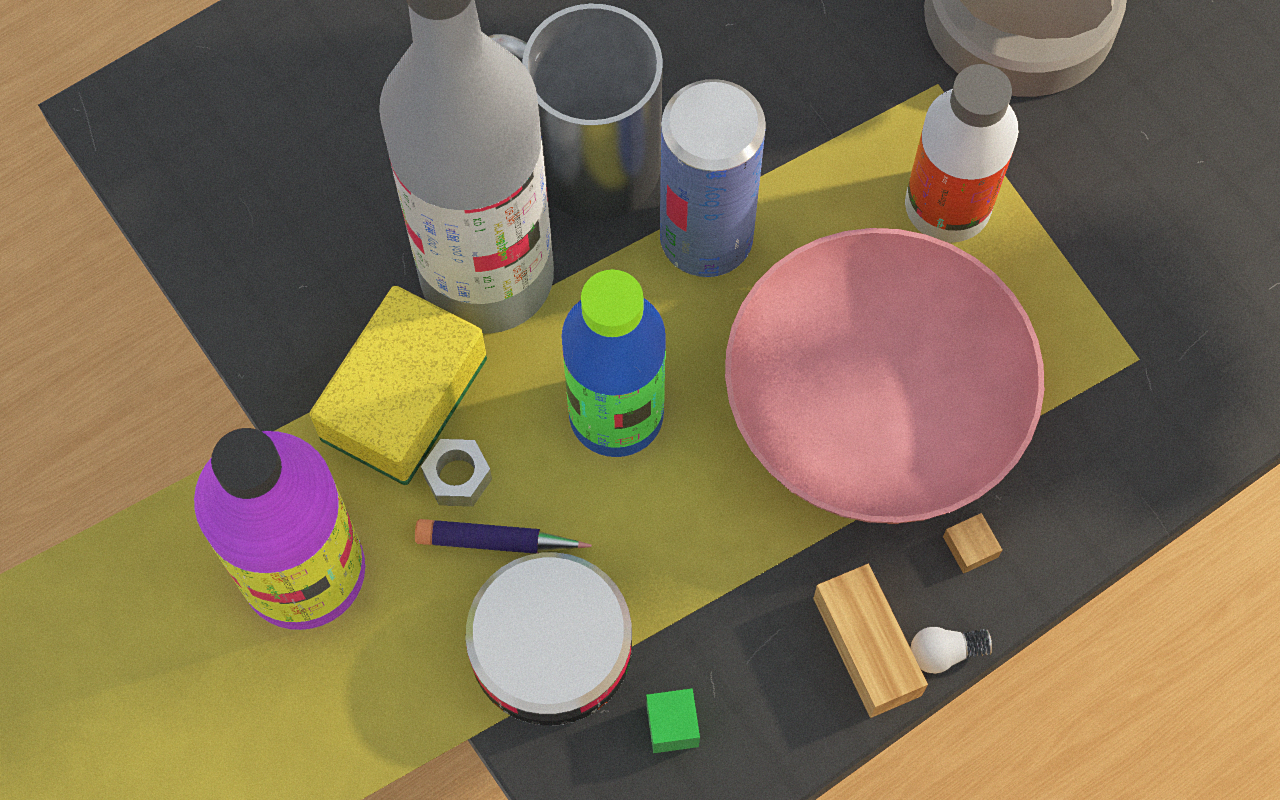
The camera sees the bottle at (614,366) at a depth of 0.998 metres.
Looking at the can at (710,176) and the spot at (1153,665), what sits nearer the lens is the can at (710,176).
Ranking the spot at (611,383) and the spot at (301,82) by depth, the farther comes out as the spot at (301,82).
